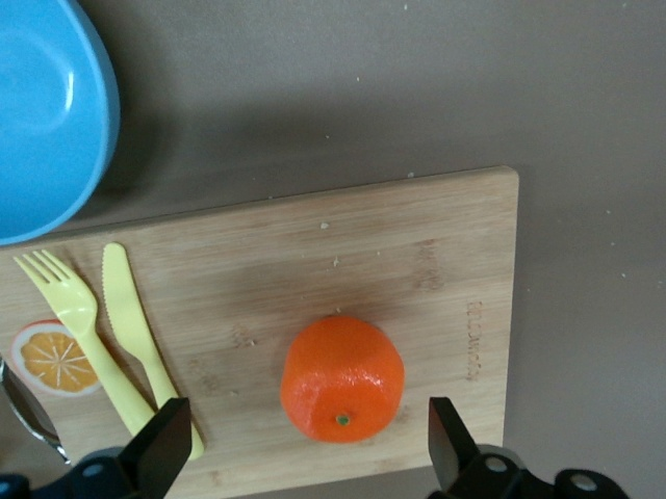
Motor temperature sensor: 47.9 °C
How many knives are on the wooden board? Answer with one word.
One
what depth is pixel (442, 251) at
(Unit: inches) Round it. Answer in JSON.
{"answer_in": 10}
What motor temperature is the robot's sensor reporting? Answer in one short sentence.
The motor temperature sensor reads 47.9 °C.
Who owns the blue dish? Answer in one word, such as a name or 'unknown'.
Unknown
What depth does the camera see the yellow plastic fork at (73, 331) at in inches? Round it. Answer in JSON.
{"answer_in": 9}
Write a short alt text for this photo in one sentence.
A wooden board on a grey surface holds toy-like cutlery and fruit, with part of a blue dish beside it.
What's the length of the vector from the yellow plastic fork at (73, 331) to pixel (408, 443) in inches? Round it. Answer in JSON.
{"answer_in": 10}
